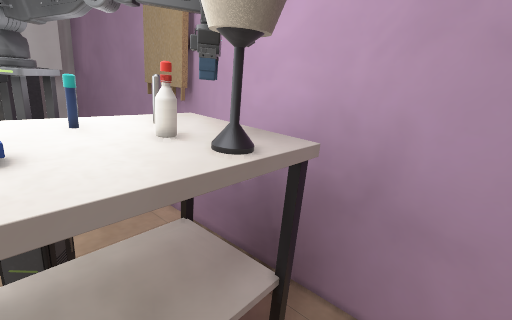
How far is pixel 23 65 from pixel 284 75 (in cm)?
90.4

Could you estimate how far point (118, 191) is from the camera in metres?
0.370

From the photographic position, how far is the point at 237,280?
2.830 ft

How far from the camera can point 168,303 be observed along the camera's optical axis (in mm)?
754

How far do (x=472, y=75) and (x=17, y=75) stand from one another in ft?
4.218

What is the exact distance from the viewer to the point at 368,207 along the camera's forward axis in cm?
105.6

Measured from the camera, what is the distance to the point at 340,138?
108.3 centimetres

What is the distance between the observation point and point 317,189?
1188 mm

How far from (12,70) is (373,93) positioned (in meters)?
1.108

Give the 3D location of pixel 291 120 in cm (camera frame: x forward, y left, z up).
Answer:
(121.5, -15.7, 17.5)

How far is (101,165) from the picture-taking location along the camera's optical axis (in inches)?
18.05

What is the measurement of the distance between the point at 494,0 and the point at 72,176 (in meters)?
1.073

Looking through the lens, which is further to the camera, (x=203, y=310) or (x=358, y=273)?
(x=358, y=273)

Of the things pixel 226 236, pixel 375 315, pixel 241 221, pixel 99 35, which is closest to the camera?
pixel 375 315

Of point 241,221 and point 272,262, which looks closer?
point 272,262

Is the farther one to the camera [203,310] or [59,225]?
[203,310]

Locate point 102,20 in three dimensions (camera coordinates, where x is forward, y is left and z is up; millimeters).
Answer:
(2207, 1232, 1120)

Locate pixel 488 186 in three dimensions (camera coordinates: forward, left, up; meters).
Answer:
(0.813, -0.688, -0.078)

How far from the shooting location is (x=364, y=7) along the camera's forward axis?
3.116 ft

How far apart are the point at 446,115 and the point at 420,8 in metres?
0.340

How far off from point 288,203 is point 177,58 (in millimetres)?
1118

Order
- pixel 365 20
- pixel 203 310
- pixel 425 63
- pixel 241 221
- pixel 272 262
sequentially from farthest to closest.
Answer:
pixel 241 221 > pixel 272 262 > pixel 365 20 > pixel 425 63 > pixel 203 310

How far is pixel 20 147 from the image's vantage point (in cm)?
51.1
